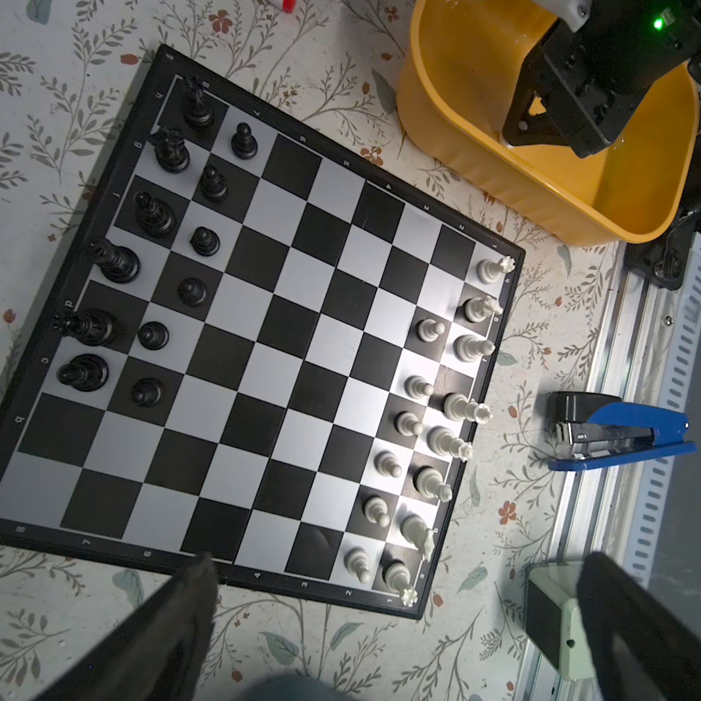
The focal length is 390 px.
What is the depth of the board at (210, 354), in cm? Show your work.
Actual size ≈ 28.4 cm
Edges: (53, 287), (463, 464)
Size in the image = √((463 - 53)² + (464 - 287)²) = 447 px
Distance from the camera = focal length × actual size / size in the image = 390 × 28.4 / 447 = 24.8 cm
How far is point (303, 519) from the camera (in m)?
0.263
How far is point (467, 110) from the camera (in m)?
0.325
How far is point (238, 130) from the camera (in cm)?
23.2
